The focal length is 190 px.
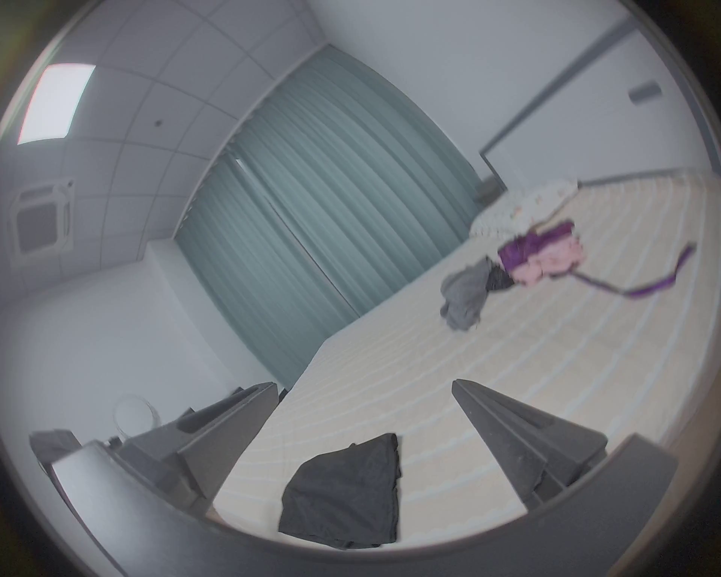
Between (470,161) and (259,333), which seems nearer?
(470,161)

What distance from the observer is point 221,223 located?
1989 mm

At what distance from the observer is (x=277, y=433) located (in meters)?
0.71

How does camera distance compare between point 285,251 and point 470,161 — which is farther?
point 285,251

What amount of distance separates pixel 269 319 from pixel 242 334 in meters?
0.58

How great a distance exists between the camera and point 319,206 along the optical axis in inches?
68.55

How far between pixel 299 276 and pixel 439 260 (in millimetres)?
1379

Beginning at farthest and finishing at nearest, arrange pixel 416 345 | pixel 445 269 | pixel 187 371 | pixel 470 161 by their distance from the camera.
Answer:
pixel 187 371
pixel 470 161
pixel 445 269
pixel 416 345

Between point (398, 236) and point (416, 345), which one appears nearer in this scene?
point (416, 345)

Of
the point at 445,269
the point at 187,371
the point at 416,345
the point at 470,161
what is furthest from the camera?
the point at 187,371

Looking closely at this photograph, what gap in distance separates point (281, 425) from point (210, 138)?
2.73m

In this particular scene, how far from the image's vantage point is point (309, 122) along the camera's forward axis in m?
1.52

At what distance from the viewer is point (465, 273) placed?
0.61m

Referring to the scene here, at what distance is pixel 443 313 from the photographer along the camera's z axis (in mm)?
696

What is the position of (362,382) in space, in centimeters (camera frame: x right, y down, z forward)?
(0.8, 35.3, 69.3)

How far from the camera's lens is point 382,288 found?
184.4 cm

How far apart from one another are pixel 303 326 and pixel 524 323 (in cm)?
204.2

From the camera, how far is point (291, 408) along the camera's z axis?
87.3 centimetres

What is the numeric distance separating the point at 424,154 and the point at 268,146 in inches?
61.96

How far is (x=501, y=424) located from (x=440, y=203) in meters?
1.81

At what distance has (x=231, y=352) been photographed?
85.79 inches

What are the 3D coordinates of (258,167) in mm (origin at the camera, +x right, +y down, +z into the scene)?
(-1089, -1294, 1731)

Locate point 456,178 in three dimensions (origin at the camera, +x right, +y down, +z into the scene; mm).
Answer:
(837, -958, 1448)
